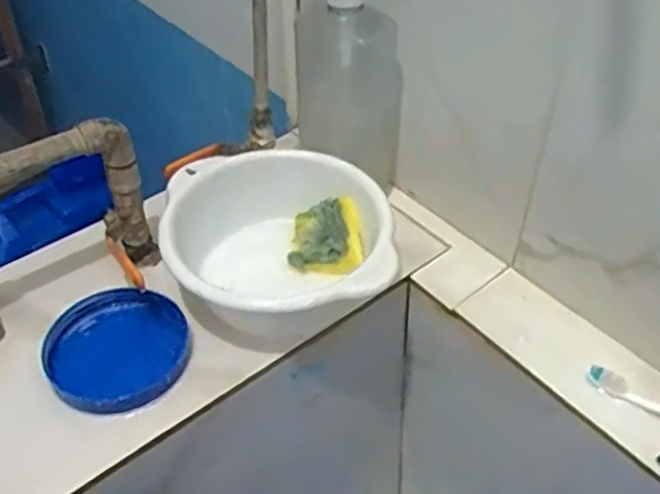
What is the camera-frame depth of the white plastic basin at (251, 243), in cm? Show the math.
Edge pixels: (159, 246), (395, 246)
True size across the line of sight: about 22.0 cm
Size in the image = 395 - 159 = 236 px
Focal length: about 700 px
Distance from the camera = focal length * true size / size in the image = 700 * 22.0 / 236 = 65.3 cm
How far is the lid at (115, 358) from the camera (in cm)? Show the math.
Edge pixels: (41, 350), (191, 350)
True size across the line of sight: about 13.0 cm
Size in the image = 191 - 41 = 150 px
Distance from the camera = focal length * true size / size in the image = 700 * 13.0 / 150 = 60.7 cm
